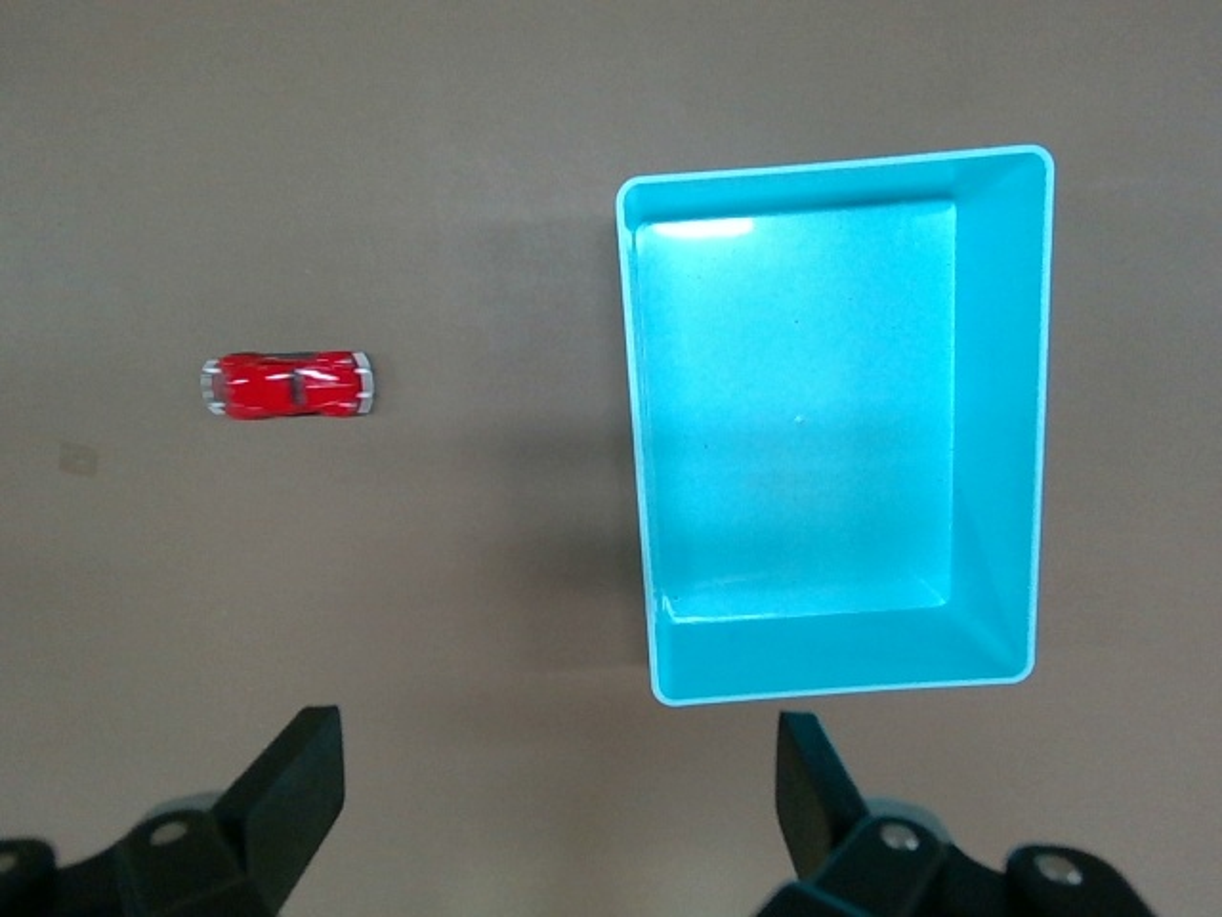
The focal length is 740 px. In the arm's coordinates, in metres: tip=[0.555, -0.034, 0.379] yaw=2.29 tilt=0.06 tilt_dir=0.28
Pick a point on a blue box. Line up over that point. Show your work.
Blue box: pixel (837, 319)
Going straight down, the gripper lands at: (609, 454)
Gap right in the image ≈ 0.161 m
Gap up in the image ≈ 0.094 m
Image right, in the arm's axes = (cos(yaw), sin(yaw)) = (cos(2.29), sin(2.29)) = (-0.659, 0.752)
Image up, in the arm's axes = (-sin(yaw), cos(yaw)) = (-0.752, -0.659)
Move = gap right × image right + gap up × image up = 0.161 × (-0.659, 0.752) + 0.094 × (-0.752, -0.659) = (-0.177, 0.059) m
Goal = tip + move = (0.555, -0.034) + (-0.177, 0.059) = (0.378, 0.025) m
Length of the move = √((-0.177)² + 0.059²) = 0.187 m
Lined up to begin with (within 0.02 m)? 0.187 ≥ 0.02, so no
